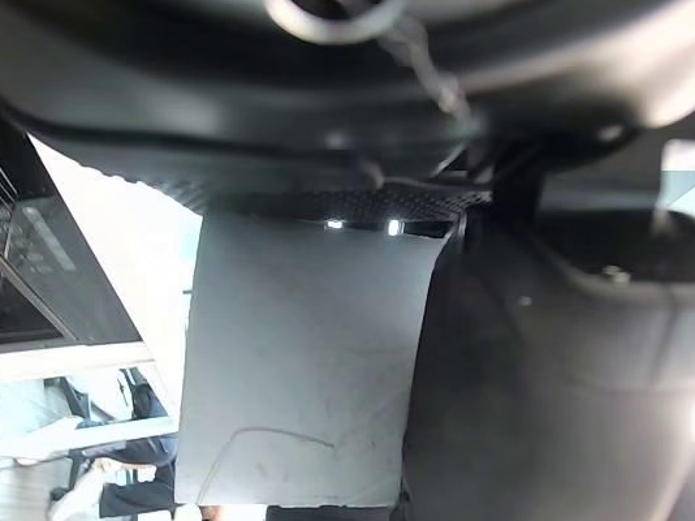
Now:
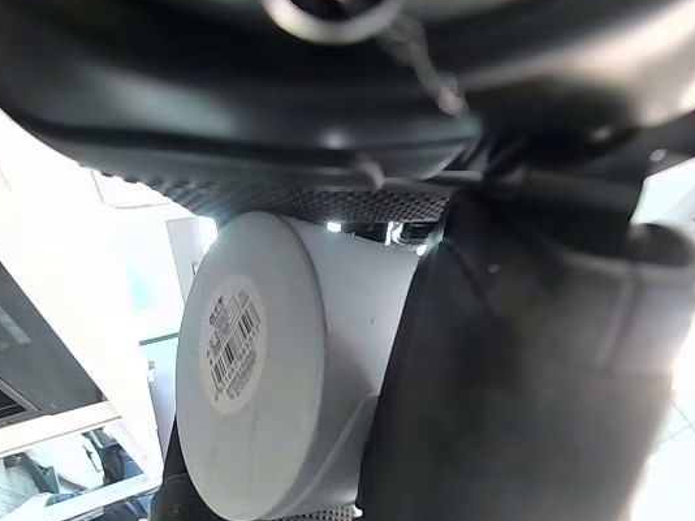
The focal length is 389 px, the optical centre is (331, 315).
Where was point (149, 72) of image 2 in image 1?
on the gripper
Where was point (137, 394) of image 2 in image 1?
[171, 341]
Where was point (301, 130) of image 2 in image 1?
on the gripper
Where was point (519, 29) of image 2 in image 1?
on the gripper
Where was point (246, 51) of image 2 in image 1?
on the gripper
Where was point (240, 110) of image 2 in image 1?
on the gripper
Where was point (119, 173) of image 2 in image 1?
on the gripper
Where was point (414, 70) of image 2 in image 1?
on the gripper
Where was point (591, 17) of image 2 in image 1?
on the gripper
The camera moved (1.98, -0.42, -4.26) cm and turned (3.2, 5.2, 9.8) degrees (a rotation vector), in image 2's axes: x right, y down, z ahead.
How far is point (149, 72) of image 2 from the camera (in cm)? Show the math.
Match in image 1: it moves with the camera, so can't triangulate
Depth by eye ≈ 4.2 cm
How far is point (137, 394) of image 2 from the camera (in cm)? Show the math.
Match in image 1: (171, 341)
Lens distortion: small
Without the rotation = (171, 341) rotated by (-3.2, -5.2, -9.8) degrees = (136, 396)
Parallax in y = 396 − 394 = 2 px, too small to triangulate
Depth by eye ≈ 69.3 cm
